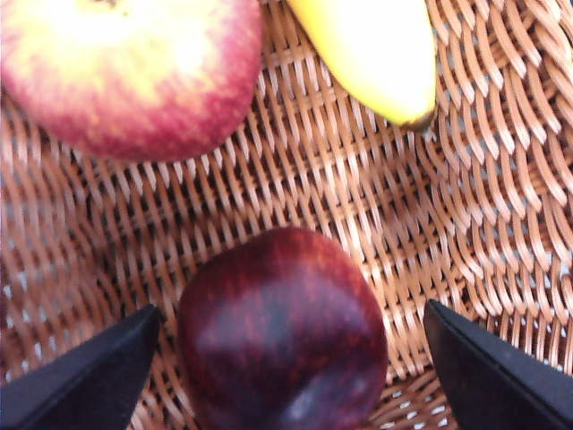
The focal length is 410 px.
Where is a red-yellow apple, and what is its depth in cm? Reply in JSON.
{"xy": [126, 75], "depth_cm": 9.3}
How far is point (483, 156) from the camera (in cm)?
14.2
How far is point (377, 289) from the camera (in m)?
0.16
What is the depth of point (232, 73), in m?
0.11
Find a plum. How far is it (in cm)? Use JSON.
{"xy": [282, 331], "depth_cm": 9.7}
